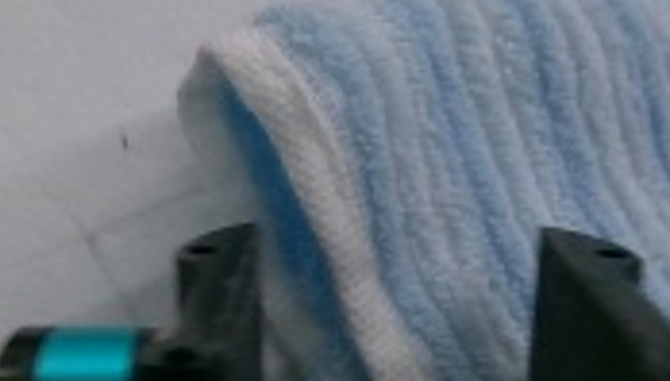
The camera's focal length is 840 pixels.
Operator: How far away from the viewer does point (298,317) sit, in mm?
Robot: 97 millimeters
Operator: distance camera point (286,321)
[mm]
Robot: 97 millimeters
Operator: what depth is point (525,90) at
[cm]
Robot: 12.5 centimeters
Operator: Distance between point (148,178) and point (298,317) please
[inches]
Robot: 1.5 inches
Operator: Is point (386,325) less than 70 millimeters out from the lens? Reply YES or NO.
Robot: NO
